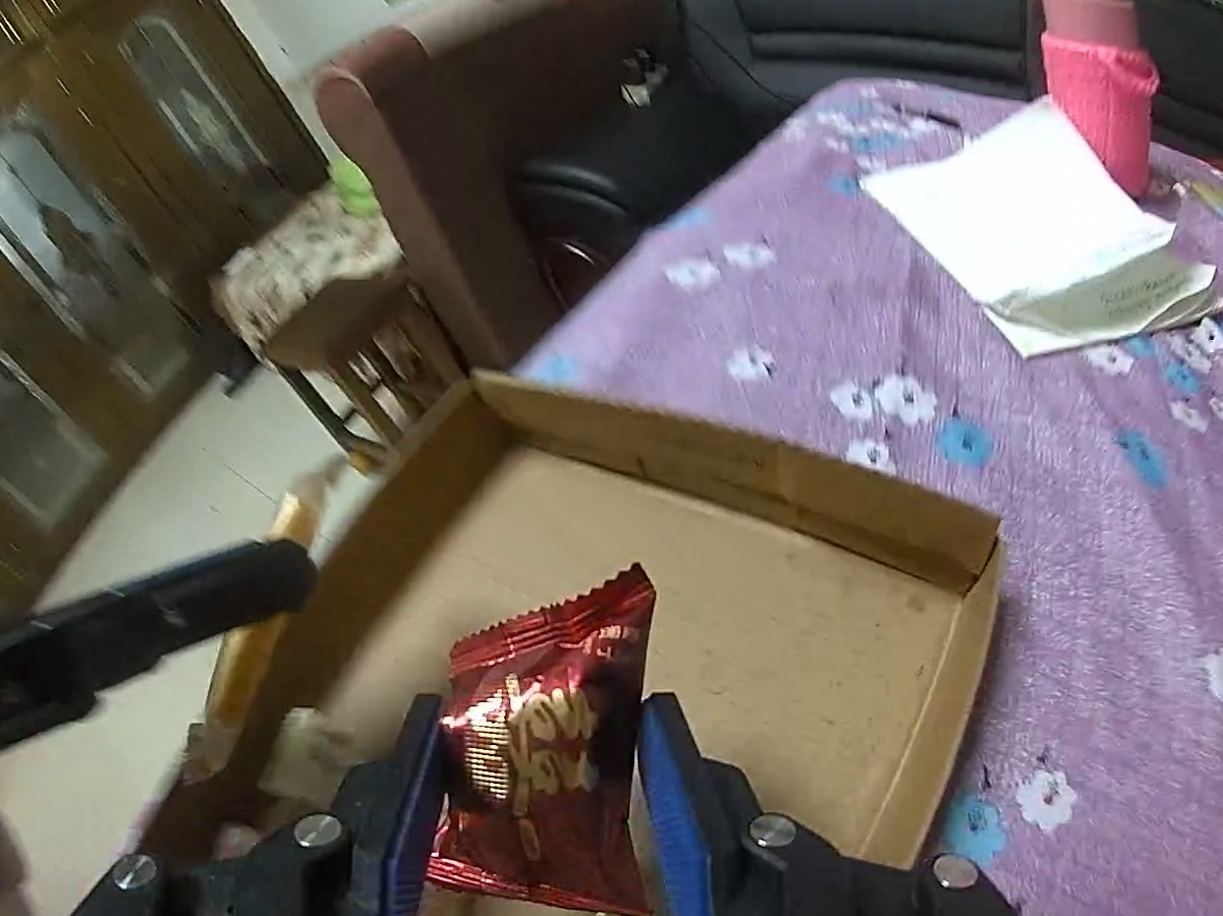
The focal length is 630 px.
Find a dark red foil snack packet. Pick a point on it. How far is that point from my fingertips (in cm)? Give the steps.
Where the fingertips would meet: at (544, 723), depth ≈ 12.9 cm
Dark red foil snack packet: at (550, 746), depth ≈ 10.4 cm
Ahead = object depth - fingertip depth = 10.4 - 12.9 = -2.5 cm
Right of the fingertips ≈ 0.1 cm
Down from the fingertips ≈ -0.3 cm
Straight-line distance = sqrt(ahead^2 + right^2 + down^2) = sqrt((-2.5)^2 + 0.1^2 + (-0.3)^2) = 2.5 cm
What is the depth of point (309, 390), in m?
1.415
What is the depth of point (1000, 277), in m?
0.215
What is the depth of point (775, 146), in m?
0.361
